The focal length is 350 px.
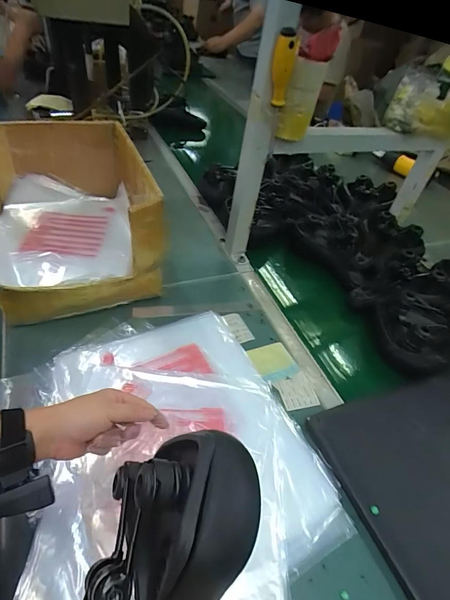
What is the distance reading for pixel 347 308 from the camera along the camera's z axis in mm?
770

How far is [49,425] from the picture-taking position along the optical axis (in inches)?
14.13

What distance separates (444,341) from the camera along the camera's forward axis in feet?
2.250

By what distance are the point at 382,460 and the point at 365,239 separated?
572 millimetres

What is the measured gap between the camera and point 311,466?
0.530 m

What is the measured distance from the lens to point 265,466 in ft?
1.684

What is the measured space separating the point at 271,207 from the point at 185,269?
275 millimetres

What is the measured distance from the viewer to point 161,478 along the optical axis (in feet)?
0.960

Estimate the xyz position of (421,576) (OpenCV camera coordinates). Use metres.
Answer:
(0.250, 0.353, 0.443)

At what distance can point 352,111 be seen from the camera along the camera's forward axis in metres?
1.925

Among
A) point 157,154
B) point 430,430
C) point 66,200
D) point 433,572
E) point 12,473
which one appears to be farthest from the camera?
point 157,154

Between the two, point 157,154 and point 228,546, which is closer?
point 228,546

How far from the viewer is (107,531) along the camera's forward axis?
44.1 cm

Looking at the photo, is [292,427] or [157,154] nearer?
[292,427]

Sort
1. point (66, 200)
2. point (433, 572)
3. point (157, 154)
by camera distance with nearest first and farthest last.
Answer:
point (433, 572) < point (66, 200) < point (157, 154)

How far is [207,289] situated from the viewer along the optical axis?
772mm

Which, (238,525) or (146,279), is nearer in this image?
(238,525)

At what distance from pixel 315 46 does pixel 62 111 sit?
81.7 centimetres

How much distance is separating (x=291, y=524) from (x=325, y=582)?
0.234ft

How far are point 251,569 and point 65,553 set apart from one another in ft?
0.750

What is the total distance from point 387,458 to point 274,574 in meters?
0.226

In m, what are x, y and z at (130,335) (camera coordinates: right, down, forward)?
(-0.181, 0.068, 0.662)

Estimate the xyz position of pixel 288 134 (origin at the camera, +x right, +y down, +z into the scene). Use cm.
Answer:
(11.7, -30.7, 64.3)
